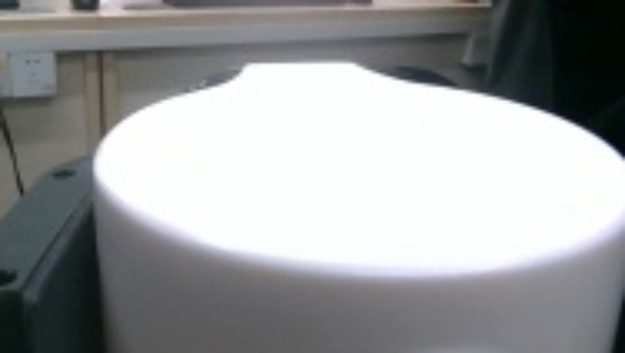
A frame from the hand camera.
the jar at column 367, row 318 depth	63 millimeters
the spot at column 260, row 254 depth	64 millimeters
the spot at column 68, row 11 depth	1475 millimeters
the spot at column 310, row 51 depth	1681 millimeters
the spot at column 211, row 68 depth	1582 millimeters
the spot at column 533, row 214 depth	72 millimeters
